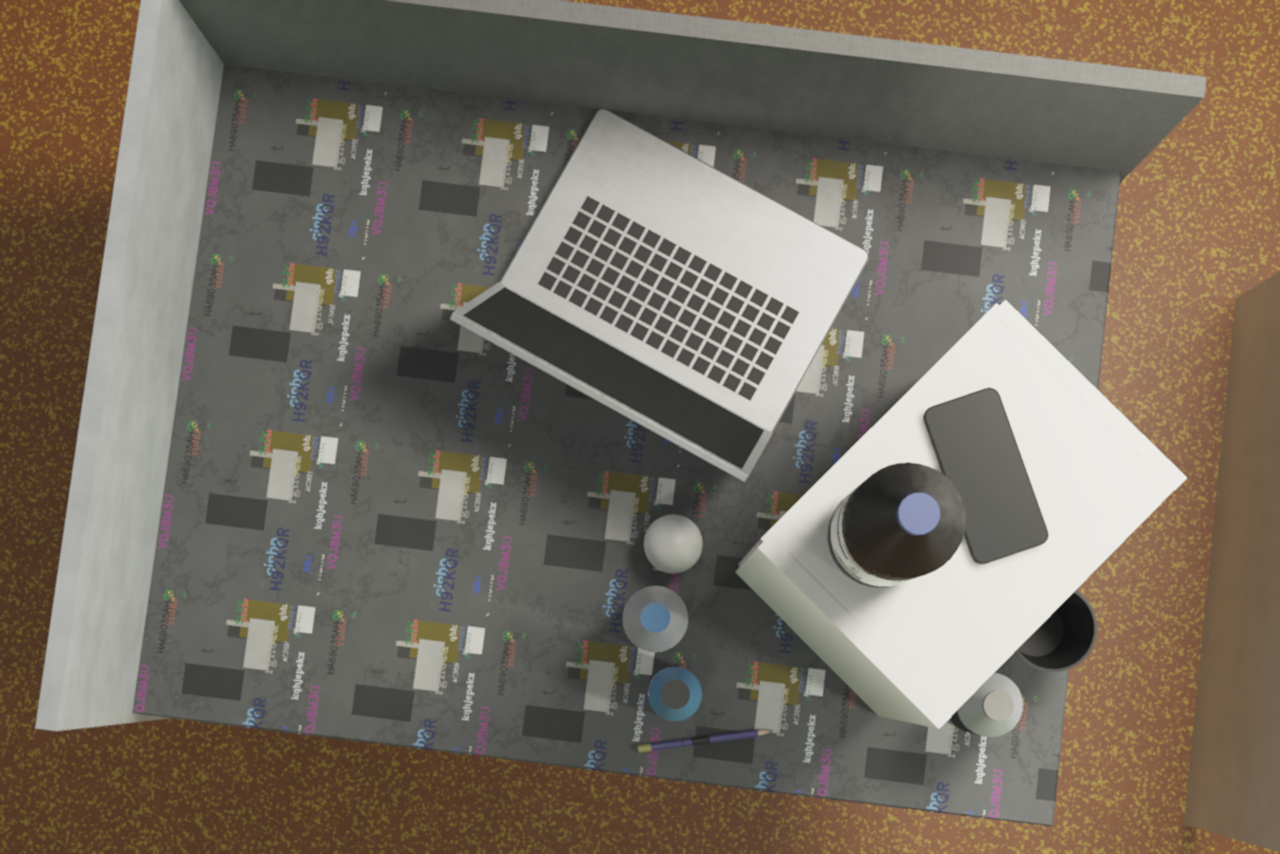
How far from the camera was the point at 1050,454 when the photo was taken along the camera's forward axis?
6.841ft

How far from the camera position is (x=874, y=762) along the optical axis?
8.522 ft

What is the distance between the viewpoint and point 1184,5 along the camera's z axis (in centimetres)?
349.6

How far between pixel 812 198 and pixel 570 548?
46.4 cm

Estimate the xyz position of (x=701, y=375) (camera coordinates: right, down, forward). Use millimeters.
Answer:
(66, -56, 2627)

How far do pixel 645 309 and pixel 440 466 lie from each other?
27.9cm

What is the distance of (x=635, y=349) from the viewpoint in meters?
2.630

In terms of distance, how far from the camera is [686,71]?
2.452 m

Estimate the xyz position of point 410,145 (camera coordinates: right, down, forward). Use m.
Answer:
(-0.251, -0.308, 2.664)

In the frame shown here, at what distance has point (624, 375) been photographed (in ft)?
8.321

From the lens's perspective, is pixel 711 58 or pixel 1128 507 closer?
pixel 1128 507

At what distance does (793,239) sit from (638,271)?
0.563 ft

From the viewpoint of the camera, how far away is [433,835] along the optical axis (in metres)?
3.385

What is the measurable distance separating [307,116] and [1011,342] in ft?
3.055

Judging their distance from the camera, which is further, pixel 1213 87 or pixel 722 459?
pixel 1213 87

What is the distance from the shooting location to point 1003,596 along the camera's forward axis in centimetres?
207.3

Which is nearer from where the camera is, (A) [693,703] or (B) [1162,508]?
(A) [693,703]
